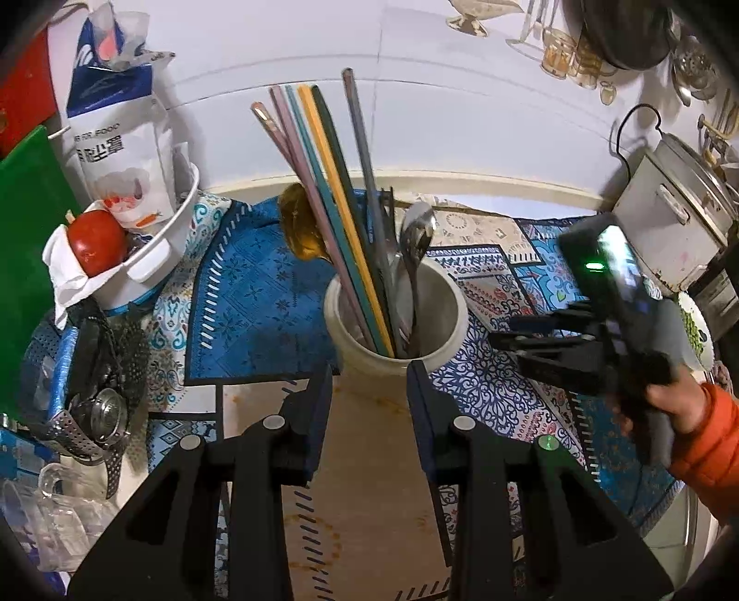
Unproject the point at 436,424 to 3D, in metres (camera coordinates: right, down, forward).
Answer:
(0.021, 0.039, 0.080)

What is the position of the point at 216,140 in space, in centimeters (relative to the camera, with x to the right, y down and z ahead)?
(-18.8, -19.3, 27.2)

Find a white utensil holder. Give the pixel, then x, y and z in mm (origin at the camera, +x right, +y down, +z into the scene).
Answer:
(442,323), at (51, 18, 196)

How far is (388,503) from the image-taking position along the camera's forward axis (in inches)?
7.21

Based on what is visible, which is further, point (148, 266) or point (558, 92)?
point (558, 92)

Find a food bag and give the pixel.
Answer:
(125, 152)

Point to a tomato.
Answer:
(95,242)

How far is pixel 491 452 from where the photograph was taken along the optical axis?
0.065m

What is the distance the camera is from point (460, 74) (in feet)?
0.826

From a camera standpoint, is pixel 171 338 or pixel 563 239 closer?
pixel 563 239

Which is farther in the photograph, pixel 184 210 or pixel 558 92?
pixel 558 92

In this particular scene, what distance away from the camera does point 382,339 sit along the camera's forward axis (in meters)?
0.205

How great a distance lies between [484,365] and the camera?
259 mm

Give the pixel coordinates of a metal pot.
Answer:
(670,217)

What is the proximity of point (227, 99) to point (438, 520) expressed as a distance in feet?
1.525

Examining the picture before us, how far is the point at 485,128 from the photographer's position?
320 millimetres

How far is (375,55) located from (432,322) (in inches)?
11.27

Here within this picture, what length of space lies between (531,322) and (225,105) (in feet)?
1.313

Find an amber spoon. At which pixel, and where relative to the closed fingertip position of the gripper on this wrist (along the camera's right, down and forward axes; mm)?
[298,226], offset (-40, -75, 24)

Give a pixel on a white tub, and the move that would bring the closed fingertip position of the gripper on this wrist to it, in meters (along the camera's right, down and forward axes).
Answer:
(157,240), offset (-0.179, -0.083, 0.057)

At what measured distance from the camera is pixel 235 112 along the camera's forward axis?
25.0 cm

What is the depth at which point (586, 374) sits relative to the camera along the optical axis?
12.8cm

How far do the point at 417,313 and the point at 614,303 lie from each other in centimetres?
13.9
